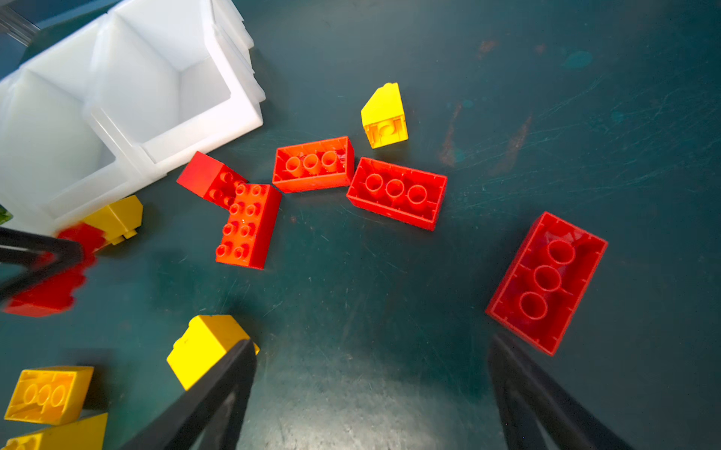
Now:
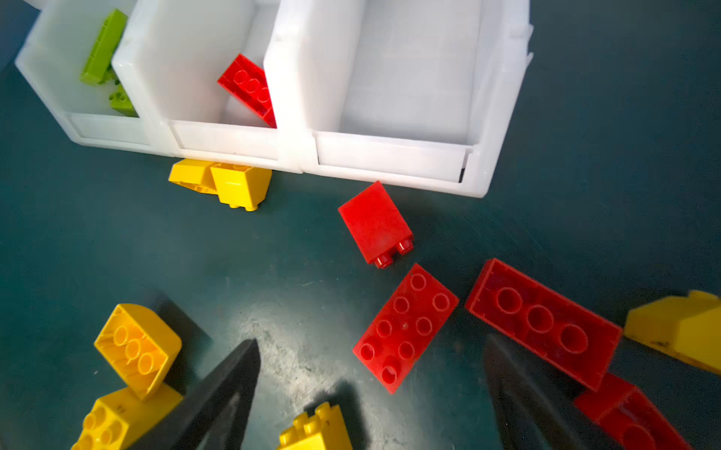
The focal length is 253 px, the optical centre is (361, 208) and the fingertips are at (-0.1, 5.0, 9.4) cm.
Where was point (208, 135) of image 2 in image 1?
[75, 193]
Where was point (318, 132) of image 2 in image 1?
[143, 144]
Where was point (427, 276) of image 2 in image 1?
[244, 183]
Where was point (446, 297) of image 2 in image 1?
[258, 186]
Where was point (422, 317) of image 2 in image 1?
[248, 206]
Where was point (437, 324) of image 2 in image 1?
[260, 205]
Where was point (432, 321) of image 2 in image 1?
[256, 205]
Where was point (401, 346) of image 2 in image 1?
[241, 231]
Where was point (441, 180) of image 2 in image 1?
[231, 127]
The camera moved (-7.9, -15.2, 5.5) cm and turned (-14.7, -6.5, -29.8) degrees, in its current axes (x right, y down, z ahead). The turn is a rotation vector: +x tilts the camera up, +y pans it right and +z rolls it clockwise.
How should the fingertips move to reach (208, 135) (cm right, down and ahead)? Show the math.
Match in image 1: (75, 193)
Lens distortion: small
Without the rotation = (75, 193) rotated by (14.7, 6.5, 29.8) degrees = (164, -4)
Disparity in y = -4 - 135 = -139 px
Pixels from centre = -4 - 208 = -212 px
Depth = (focal length · move down - pixels from centre · move ahead) / disparity = (253 · (-15.2) - (-212) · 5.5) / (-139) = (-3845.6 - (-1166)) / (-139) = -2679.6 / (-139) = 19.3 cm
Right of the camera ≈ -11.7 cm
Down from the camera ≈ -5.2 cm
From the fingertips = (right, down, depth) - fingertips = (-11.7, -5.2, 19.3) - (-0.1, 5.0, 9.4) = (-11.6, -10.2, 9.9) cm
Would the fingertips close on that exact spot? no
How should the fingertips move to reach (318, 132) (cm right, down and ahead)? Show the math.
Match in image 1: (143, 144)
Lens distortion: small
Without the rotation = (143, 144) rotated by (14.7, 6.5, 29.8) degrees = (238, -26)
Disparity in y = -26 - 132 = -158 px
Pixels from centre = -26 - 208 = -234 px
Depth = (focal length · move down - pixels from centre · move ahead) / disparity = (253 · (-15.2) - (-234) · 5.5) / (-158) = (-3845.6 - (-1287)) / (-158) = -2558.6 / (-158) = 16.2 cm
Right of the camera ≈ -2.7 cm
Down from the camera ≈ -4.5 cm
From the fingertips = (right, down, depth) - fingertips = (-2.7, -4.5, 16.2) - (-0.1, 5.0, 9.4) = (-2.6, -9.5, 6.8) cm
Would the fingertips close on that exact spot? no
